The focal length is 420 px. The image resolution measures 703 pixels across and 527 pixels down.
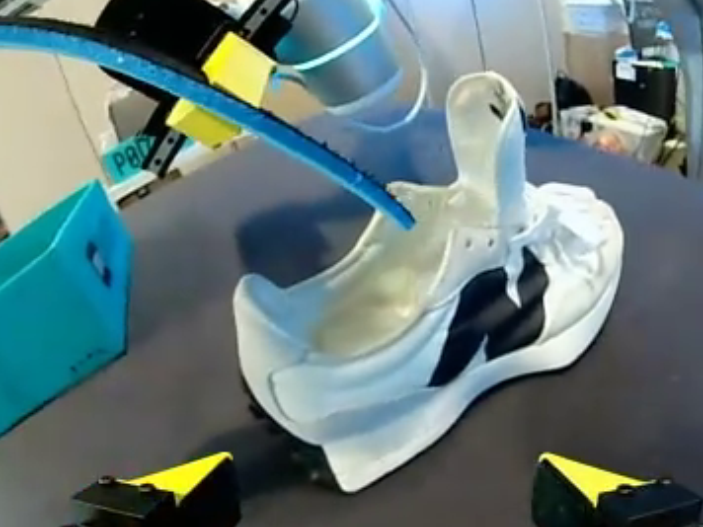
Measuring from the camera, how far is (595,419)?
0.650 ft

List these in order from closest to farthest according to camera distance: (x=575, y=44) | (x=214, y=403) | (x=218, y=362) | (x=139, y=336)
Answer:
(x=214, y=403) → (x=218, y=362) → (x=139, y=336) → (x=575, y=44)

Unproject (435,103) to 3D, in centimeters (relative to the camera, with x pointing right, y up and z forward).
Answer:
(49.7, 99.5, 240.9)

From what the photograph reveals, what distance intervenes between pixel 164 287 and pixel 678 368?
0.535 metres

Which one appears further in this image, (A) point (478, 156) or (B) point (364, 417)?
(A) point (478, 156)

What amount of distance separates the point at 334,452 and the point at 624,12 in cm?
275.1

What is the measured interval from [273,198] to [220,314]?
270 millimetres

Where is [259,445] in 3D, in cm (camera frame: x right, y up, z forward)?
(-6.4, -12.0, 25.6)

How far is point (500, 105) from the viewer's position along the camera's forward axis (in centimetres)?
20.0

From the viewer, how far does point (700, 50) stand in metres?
0.484

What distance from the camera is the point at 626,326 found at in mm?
244

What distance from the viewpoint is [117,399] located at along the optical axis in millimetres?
338

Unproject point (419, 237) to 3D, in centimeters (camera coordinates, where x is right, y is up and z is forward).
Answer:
(4.1, 1.6, 24.9)

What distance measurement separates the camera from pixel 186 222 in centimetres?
67.1

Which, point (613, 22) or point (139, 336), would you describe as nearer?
point (139, 336)

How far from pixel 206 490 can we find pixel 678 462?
0.751 feet

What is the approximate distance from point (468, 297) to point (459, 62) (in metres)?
2.552

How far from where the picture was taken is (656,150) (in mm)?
1893

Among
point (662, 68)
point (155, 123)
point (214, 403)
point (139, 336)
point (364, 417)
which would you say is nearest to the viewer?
point (364, 417)

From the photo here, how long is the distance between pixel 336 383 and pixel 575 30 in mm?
3222

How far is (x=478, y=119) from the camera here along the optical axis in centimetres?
22.1

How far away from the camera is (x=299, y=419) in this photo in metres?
0.191

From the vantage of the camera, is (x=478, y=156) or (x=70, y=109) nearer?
(x=478, y=156)
